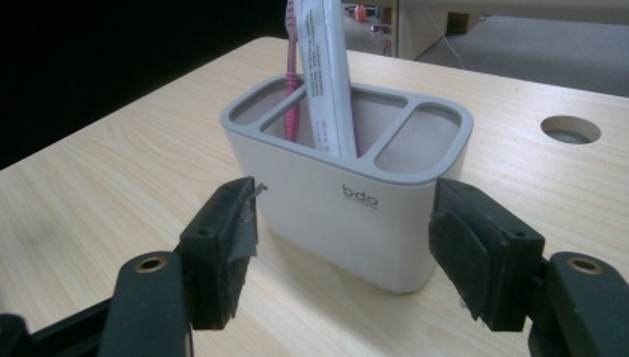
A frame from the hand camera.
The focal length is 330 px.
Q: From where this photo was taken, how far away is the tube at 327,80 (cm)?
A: ~20.4 centimeters
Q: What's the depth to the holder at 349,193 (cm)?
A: ~17.6 centimeters
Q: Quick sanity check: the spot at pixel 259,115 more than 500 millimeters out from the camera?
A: no
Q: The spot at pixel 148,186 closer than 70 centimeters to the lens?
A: yes
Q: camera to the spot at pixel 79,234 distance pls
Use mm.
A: ~320 millimeters
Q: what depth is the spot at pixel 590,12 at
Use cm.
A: ~115.5 centimeters
